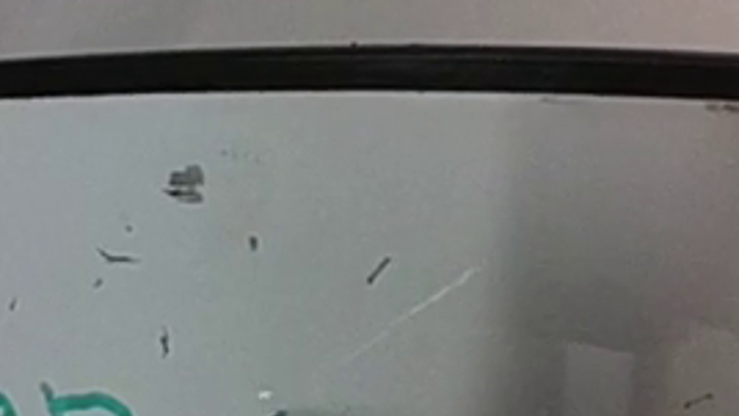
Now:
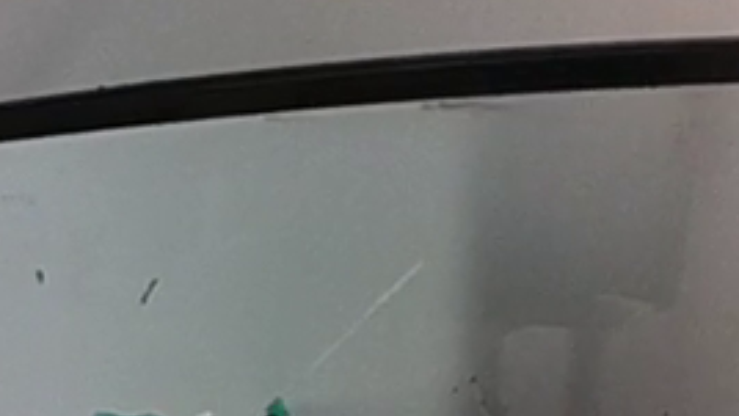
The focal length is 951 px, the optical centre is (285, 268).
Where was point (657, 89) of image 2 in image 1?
out of view
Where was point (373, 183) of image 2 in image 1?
[640, 173]
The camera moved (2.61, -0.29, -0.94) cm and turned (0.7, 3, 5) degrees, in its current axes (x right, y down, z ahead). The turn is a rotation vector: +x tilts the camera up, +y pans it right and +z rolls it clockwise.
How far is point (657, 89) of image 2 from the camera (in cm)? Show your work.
In image 1: out of view, so can't triangulate
Depth by eye ≈ 11.2 cm
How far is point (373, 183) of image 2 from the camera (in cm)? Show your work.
In image 1: (640, 173)
Lens distortion: too large to triangulate
Depth by eye ≈ 12.7 cm
